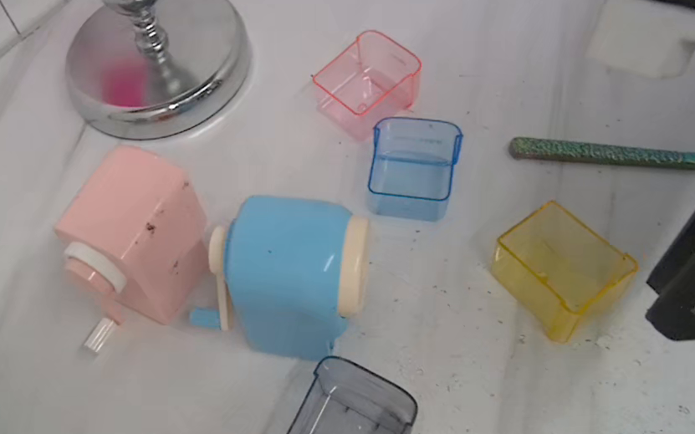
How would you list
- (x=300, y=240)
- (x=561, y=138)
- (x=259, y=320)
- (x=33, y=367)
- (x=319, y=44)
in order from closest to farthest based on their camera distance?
(x=300, y=240) → (x=259, y=320) → (x=33, y=367) → (x=561, y=138) → (x=319, y=44)

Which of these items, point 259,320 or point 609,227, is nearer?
point 259,320

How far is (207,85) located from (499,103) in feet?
0.68

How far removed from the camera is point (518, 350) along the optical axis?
0.32m

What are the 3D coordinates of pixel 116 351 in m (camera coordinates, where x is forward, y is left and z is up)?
(0.318, 0.139, -0.076)

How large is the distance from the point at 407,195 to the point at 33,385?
25.7 cm

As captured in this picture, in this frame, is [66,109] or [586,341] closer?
[586,341]

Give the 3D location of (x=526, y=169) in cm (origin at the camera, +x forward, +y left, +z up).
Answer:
(39.2, -11.3, 2.6)

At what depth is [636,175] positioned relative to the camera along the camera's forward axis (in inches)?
15.28

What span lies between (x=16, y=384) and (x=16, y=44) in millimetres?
330

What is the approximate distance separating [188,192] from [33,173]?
0.565ft

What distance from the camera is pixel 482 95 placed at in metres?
0.43

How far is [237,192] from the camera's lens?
1.260 feet

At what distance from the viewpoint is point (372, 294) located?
1.114 ft

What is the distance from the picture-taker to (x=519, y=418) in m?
0.30

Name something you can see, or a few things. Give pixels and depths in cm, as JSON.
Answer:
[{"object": "chrome stand", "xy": [158, 60], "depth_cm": 42.8}]

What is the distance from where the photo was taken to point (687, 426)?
0.975 feet

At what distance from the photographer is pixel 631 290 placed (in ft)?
1.12
